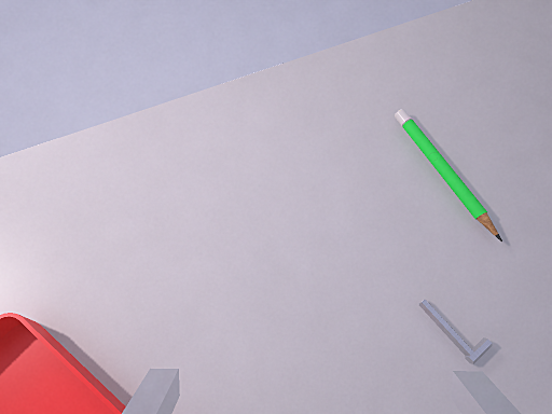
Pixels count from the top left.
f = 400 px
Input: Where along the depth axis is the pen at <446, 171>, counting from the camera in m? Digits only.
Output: 0.291
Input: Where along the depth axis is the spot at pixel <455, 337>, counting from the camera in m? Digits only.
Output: 0.238
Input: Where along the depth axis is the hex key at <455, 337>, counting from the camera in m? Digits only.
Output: 0.238
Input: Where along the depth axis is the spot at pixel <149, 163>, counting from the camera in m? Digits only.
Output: 0.296
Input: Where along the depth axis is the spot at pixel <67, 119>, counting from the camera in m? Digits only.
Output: 1.245
